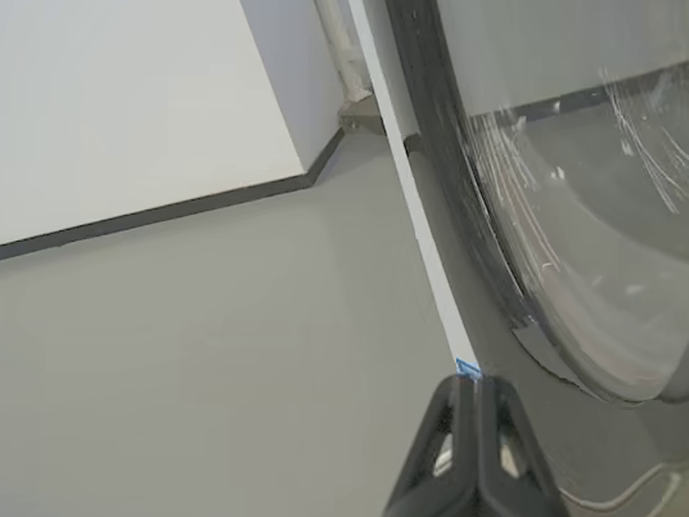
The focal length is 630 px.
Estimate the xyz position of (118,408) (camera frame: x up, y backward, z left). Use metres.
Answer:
(-0.225, -0.997, 0.329)

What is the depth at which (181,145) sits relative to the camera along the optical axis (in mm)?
1624

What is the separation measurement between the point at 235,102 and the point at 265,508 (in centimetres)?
107.4

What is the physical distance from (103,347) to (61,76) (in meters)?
0.750

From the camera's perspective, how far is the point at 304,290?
116.1 cm

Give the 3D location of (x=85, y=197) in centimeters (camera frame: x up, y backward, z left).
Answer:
(14.9, -172.9, 63.9)

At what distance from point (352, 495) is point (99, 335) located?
2.442 feet

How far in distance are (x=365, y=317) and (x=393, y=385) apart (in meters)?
0.198

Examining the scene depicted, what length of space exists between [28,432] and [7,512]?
0.573ft

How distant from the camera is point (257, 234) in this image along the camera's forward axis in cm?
148.6

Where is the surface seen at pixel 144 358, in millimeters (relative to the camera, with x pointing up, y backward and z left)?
(-168, -1109, 324)

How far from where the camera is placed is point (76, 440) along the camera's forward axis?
950mm

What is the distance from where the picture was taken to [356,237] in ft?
4.264

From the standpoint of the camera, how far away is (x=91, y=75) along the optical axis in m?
1.590

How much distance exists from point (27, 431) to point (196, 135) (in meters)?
0.817

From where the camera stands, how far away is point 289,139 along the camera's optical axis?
1.602 meters

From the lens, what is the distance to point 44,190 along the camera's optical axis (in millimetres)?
1735

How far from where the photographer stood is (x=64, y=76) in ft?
5.284
